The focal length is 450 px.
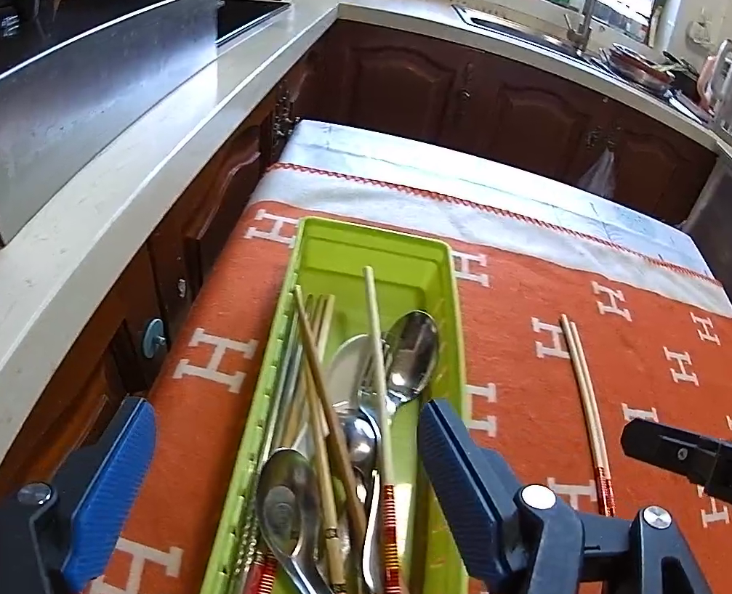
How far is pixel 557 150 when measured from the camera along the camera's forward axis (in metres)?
1.041

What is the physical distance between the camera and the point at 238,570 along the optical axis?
19.0 cm

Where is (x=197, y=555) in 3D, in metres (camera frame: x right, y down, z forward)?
(-0.083, 0.138, 0.196)

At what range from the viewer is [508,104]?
0.981 metres

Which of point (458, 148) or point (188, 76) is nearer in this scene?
point (188, 76)

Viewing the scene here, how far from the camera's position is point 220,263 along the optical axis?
1.156 ft

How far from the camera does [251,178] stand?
57.4 cm

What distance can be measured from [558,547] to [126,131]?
0.357 meters

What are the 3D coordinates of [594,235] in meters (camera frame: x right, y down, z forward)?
(0.298, -0.076, 0.521)

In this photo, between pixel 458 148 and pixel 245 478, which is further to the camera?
pixel 458 148

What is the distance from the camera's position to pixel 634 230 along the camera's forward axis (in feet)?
1.863

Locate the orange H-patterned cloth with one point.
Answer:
(669,322)

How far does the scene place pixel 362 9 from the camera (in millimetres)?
856

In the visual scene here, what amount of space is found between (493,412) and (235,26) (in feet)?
1.947

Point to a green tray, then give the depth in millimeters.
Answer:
(446, 299), 319 millimeters

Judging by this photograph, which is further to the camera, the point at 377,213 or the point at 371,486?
the point at 377,213

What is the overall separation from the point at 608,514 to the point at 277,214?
37.7 centimetres

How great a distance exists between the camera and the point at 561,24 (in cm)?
122.4

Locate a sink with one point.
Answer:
[535,37]

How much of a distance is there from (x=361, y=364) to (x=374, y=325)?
2.6 centimetres
